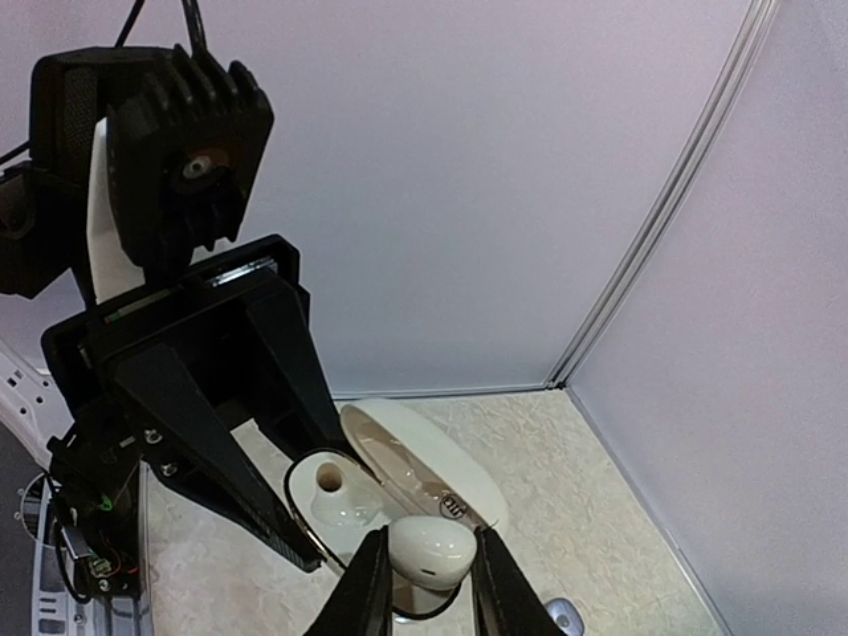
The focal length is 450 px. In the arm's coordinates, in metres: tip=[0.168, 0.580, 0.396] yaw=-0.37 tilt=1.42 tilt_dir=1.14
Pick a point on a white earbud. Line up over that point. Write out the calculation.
White earbud: at (431, 549)
Where the gripper would land: (431, 549)
Error right in the image ≈ -0.005 m
Error up in the image ≈ -0.007 m
Image right, in the arm's axes = (cos(yaw), sin(yaw)) = (cos(-0.37), sin(-0.37)) = (0.932, -0.362)
Image up, in the arm's axes = (-sin(yaw), cos(yaw)) = (0.362, 0.932)
Move = error right × image right + error up × image up = -0.005 × (0.932, -0.362) + (-0.007) × (0.362, 0.932) = (-0.007, -0.005) m
Target = tip + move = (0.168, 0.580) + (-0.007, -0.005) = (0.161, 0.575) m
Distance to move = √((-0.007)² + (-0.005)²) = 0.009 m
Already lined up (within 0.02 m)? 0.009 < 0.02, so yes
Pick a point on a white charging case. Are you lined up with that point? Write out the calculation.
White charging case: at (416, 471)
Where the gripper would land: (431, 549)
Error right in the image ≈ -0.005 m
Error up in the image ≈ 0.018 m
Image right, in the arm's axes = (cos(yaw), sin(yaw)) = (cos(-0.37), sin(-0.37)) = (0.932, -0.362)
Image up, in the arm's axes = (-sin(yaw), cos(yaw)) = (0.362, 0.932)
Move = error right × image right + error up × image up = -0.005 × (0.932, -0.362) + 0.018 × (0.362, 0.932) = (0.002, 0.019) m
Target = tip + move = (0.168, 0.580) + (0.002, 0.019) = (0.170, 0.599) m
Distance to move = √(0.002² + 0.019²) = 0.019 m
Lined up (within 0.02 m)? 0.019 < 0.02, so yes
